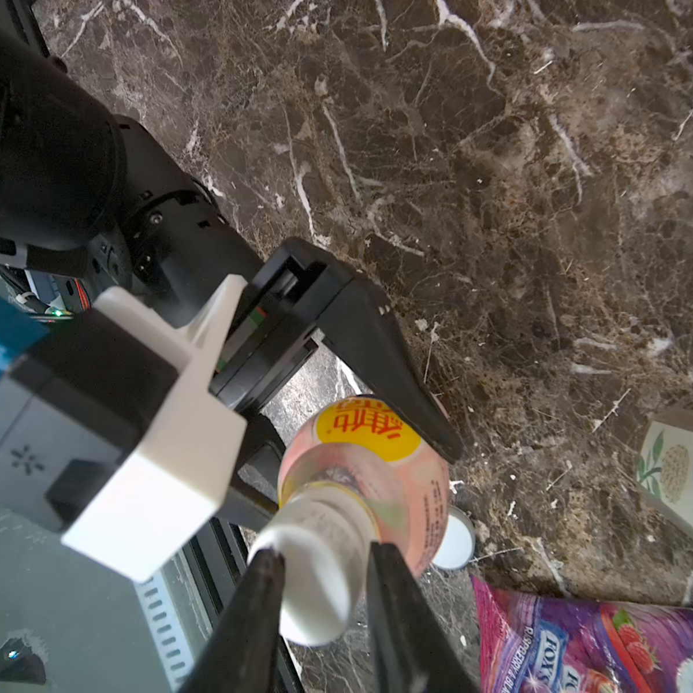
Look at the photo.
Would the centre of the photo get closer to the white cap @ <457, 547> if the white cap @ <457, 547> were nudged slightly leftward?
Yes
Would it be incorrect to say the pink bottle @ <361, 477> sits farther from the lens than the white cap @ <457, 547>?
Yes
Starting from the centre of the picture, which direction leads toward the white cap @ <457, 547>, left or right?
Right
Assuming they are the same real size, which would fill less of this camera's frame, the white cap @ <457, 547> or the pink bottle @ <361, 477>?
The white cap
